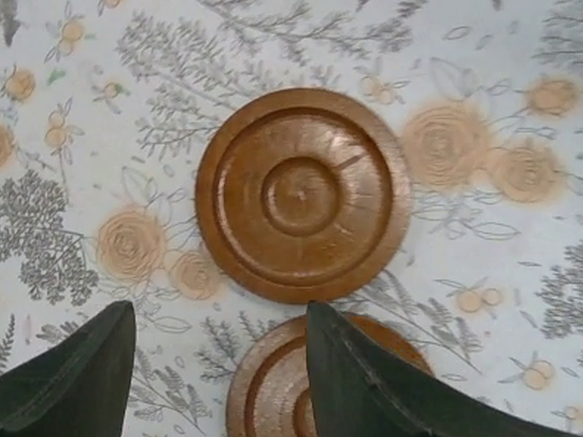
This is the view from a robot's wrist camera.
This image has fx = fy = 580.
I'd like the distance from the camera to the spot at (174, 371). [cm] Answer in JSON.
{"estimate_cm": 30.7}
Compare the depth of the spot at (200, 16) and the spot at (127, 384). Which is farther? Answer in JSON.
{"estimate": "spot at (200, 16)"}
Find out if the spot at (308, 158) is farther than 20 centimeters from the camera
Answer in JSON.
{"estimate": true}
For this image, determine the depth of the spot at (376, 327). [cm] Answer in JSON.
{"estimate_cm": 28.9}
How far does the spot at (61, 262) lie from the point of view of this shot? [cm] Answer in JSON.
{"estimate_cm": 31.6}
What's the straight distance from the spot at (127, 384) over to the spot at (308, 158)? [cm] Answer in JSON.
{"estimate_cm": 18.6}
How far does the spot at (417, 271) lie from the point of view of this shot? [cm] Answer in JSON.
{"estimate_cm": 29.7}
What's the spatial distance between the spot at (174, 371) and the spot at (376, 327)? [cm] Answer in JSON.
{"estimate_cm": 11.0}
